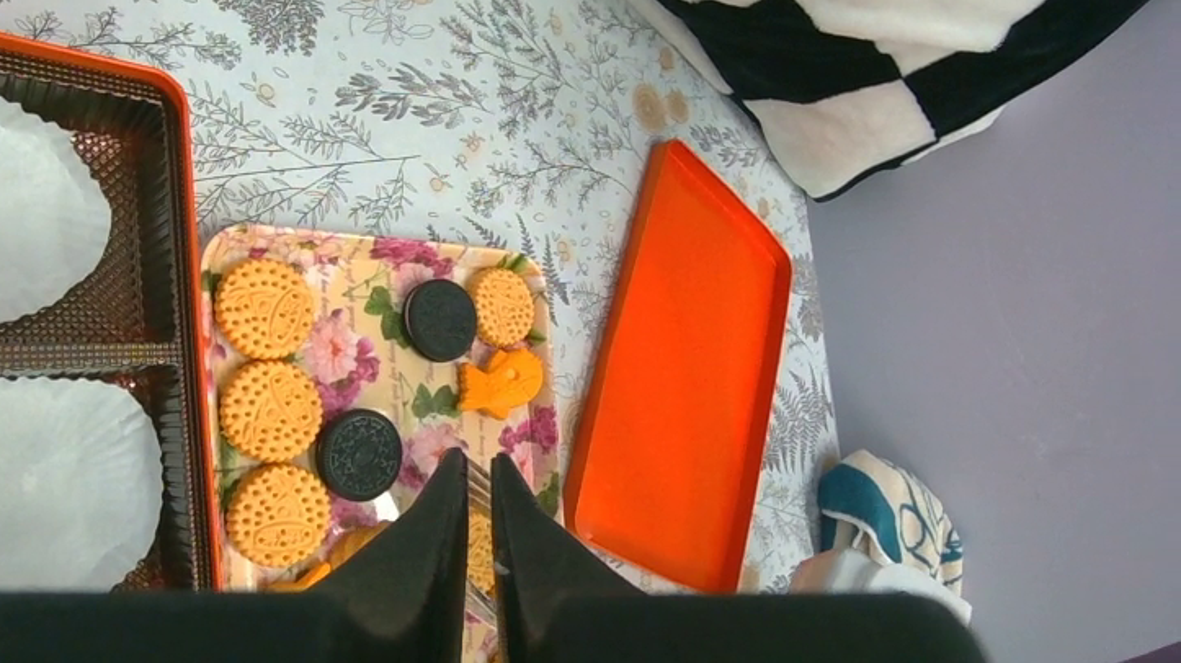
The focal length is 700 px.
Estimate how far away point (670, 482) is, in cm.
53.9
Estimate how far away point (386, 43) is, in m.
0.40
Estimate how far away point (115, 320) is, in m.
0.29
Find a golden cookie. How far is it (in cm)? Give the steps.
Location: (265, 307)
Edges: (263, 260), (263, 358)
Size in pixels = 358 - 260 = 98 px
Physical size ~ 4.6 cm
Distance from the camera = focal length * physical size / size in pixels = 700 * 4.6 / 98 = 32.9 cm
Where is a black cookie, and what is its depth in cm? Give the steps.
Location: (360, 443)
Edges: (358, 410), (358, 500)
Size in pixels = 500 - 410 = 90 px
Physical size ~ 4.5 cm
Distance from the camera = focal length * physical size / size in pixels = 700 * 4.5 / 90 = 35.0 cm
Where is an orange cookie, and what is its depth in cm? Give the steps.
Location: (278, 511)
Edges: (257, 564), (301, 469)
Size in pixels = sqrt((301 - 257)**2 + (564 - 469)**2) = 105 px
Physical size ~ 4.7 cm
Distance from the camera = focal length * physical size / size in pixels = 700 * 4.7 / 105 = 31.3 cm
